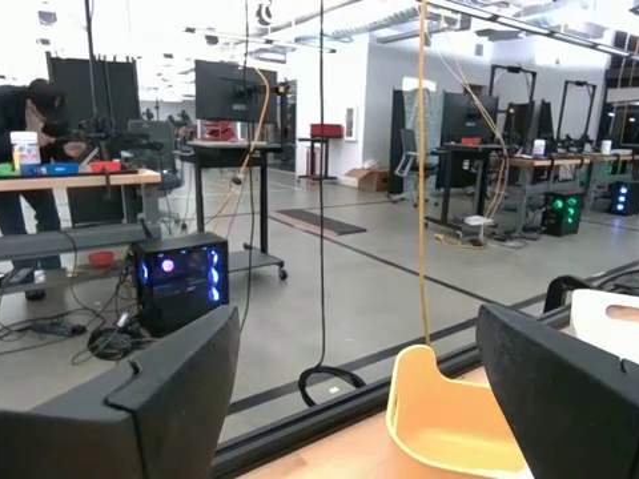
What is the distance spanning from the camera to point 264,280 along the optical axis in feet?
9.128

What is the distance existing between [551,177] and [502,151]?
663 millimetres

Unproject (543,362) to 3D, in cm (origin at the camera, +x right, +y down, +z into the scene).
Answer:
(4.2, 2.3, 8.0)

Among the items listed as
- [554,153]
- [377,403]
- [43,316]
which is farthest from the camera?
[554,153]

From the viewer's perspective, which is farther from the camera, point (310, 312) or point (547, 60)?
point (547, 60)

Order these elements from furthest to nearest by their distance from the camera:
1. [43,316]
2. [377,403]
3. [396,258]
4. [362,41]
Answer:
[362,41]
[396,258]
[43,316]
[377,403]

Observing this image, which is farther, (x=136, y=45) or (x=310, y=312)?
(x=136, y=45)

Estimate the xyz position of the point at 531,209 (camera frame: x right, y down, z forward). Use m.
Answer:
(2.008, -0.283, 4.078)

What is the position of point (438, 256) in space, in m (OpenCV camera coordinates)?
(0.915, 0.129, 3.320)

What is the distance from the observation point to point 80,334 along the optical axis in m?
1.974

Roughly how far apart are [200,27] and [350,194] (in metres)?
2.436

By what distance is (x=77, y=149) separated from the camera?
1844 mm

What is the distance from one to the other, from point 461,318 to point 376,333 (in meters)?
0.511

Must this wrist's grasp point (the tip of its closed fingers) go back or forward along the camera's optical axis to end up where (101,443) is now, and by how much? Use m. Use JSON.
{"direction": "back", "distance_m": 0.059}

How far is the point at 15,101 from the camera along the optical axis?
1899 mm

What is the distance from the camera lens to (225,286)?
2.149 meters

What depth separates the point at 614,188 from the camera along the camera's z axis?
15.242 ft

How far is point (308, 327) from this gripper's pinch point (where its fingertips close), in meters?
2.099

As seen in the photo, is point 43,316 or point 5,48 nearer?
point 43,316

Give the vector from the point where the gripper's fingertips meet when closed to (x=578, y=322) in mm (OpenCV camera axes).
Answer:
(275, 71, 362)

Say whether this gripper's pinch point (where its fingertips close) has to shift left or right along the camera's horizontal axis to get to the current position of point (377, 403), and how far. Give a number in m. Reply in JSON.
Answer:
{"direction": "right", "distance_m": 0.044}

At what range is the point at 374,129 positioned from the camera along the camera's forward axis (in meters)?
5.538

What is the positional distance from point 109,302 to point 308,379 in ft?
4.022

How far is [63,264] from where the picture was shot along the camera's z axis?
8.559 feet

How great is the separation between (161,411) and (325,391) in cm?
169.9

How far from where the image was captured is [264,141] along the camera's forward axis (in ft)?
8.265

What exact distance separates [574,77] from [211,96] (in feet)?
14.644
